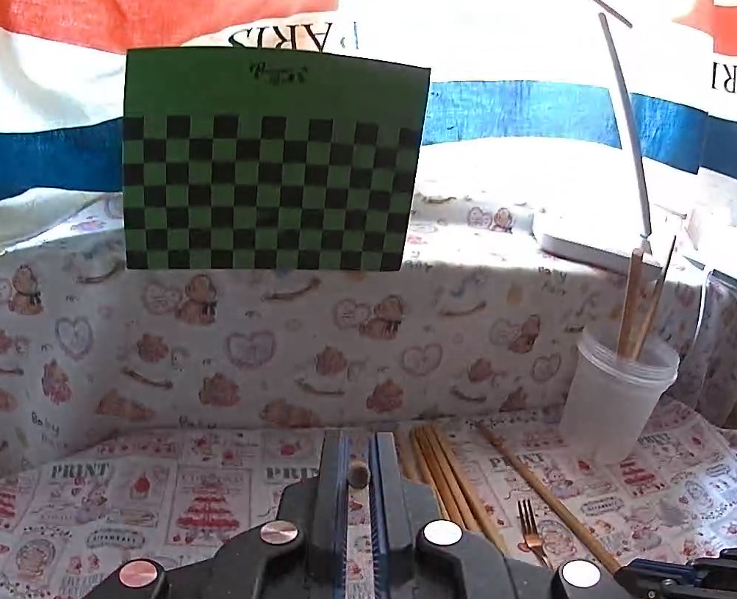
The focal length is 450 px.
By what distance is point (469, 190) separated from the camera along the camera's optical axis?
434 mm

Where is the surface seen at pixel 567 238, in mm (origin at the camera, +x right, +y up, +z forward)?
(181, 57, 381)

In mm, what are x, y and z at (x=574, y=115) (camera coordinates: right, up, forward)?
(214, 193, 407)

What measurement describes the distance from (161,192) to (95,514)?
0.214 meters

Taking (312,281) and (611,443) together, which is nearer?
(312,281)

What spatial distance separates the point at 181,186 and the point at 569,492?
0.350 meters

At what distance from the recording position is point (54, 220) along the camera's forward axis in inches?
11.12

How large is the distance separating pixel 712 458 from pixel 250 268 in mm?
479

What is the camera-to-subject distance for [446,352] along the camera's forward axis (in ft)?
1.180

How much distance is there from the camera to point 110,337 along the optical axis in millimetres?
276

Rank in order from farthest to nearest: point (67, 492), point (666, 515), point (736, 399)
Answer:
point (736, 399) → point (666, 515) → point (67, 492)

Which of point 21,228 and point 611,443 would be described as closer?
point 21,228

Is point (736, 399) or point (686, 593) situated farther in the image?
point (736, 399)

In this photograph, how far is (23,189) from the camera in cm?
25.7

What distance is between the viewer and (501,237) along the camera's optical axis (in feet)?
1.363

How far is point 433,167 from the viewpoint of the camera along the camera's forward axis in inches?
16.43

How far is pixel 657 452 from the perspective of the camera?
363mm

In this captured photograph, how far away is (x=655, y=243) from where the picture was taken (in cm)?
40.5

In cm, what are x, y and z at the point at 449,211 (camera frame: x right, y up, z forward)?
(7.9, 8.6, 43.0)

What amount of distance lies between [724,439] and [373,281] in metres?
0.427

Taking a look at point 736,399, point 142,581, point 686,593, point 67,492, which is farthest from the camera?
point 736,399

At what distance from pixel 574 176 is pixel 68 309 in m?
0.490

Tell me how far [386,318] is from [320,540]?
0.850ft
